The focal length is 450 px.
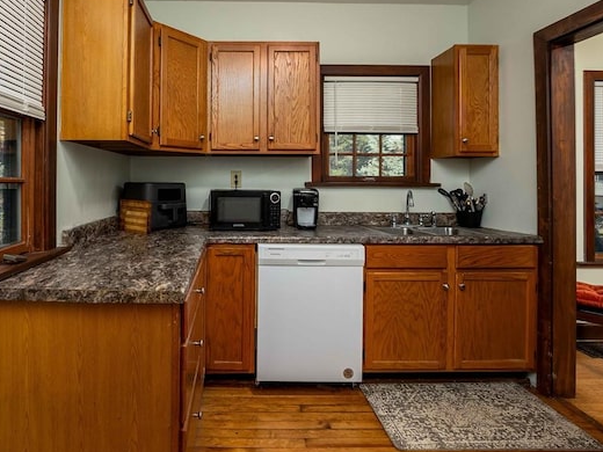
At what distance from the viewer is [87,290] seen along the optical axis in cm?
128

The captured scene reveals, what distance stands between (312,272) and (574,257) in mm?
1468

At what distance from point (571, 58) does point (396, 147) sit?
1.27m

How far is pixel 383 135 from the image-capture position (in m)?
3.40

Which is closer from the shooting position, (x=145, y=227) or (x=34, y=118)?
(x=34, y=118)

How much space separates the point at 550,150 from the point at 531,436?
1486 mm

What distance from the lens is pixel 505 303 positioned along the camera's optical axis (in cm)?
260

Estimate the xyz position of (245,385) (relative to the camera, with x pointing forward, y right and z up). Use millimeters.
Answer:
(2637, -332, -945)

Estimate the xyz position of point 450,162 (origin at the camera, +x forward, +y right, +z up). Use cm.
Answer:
(336, 113, 48)

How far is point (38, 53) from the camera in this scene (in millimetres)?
1803

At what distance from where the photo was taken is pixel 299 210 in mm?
2989

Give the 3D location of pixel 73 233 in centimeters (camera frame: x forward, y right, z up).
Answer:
(211, -107, -4)

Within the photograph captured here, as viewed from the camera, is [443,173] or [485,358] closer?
[485,358]

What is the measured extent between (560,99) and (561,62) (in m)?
0.20

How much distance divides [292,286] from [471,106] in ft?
5.47

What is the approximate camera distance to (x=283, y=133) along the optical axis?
292cm

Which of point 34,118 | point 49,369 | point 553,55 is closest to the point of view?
point 49,369

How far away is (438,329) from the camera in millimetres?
2613

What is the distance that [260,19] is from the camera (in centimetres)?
327

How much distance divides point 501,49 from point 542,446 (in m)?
2.35

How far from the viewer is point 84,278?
142 centimetres

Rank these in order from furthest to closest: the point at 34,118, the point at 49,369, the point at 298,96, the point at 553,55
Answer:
the point at 298,96, the point at 553,55, the point at 34,118, the point at 49,369

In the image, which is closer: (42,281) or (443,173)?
(42,281)
